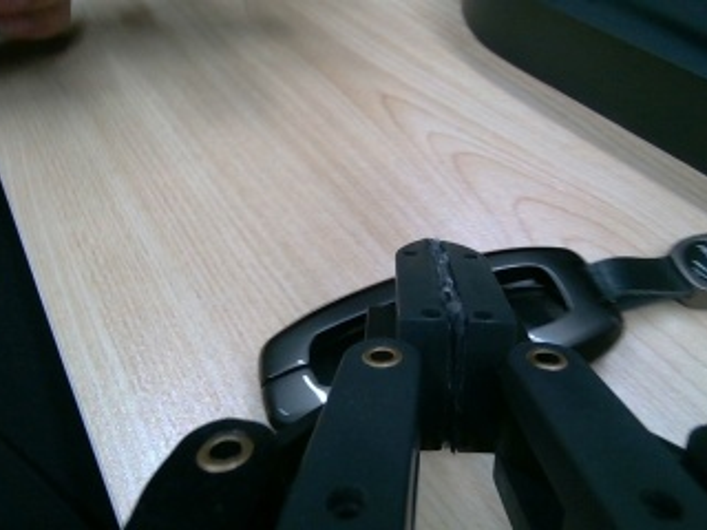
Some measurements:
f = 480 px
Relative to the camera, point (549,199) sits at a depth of 15 centimetres.
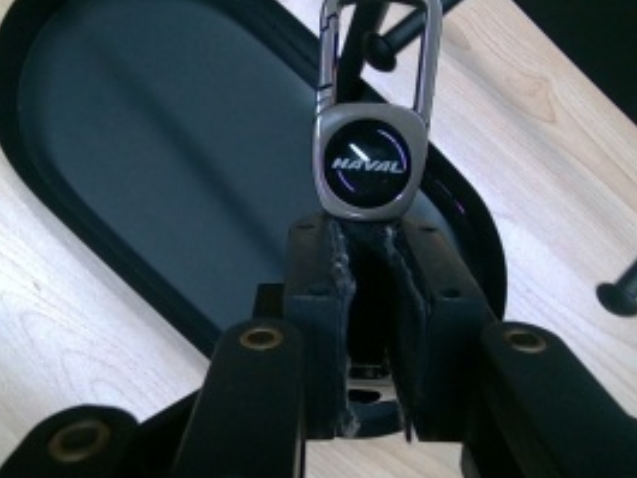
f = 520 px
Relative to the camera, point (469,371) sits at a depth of 8 centimetres.
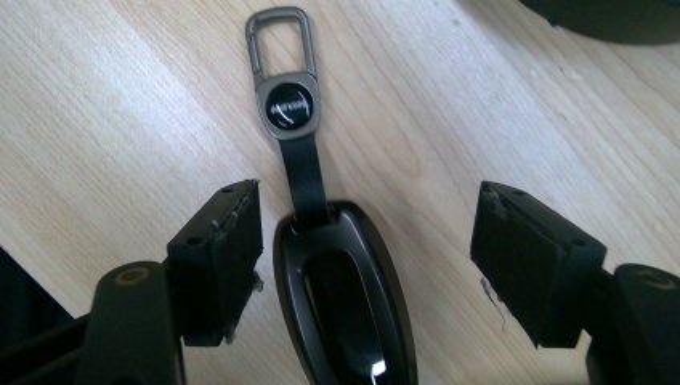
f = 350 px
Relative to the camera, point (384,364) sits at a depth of 11 centimetres.
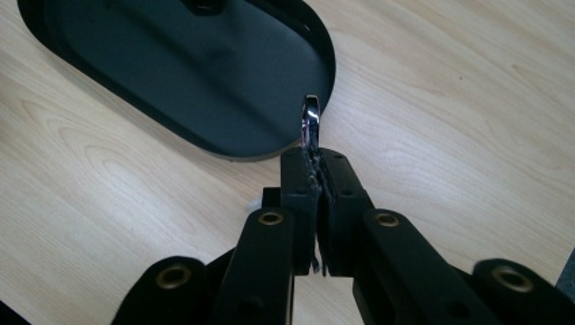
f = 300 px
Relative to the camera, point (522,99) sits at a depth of 27 centimetres.
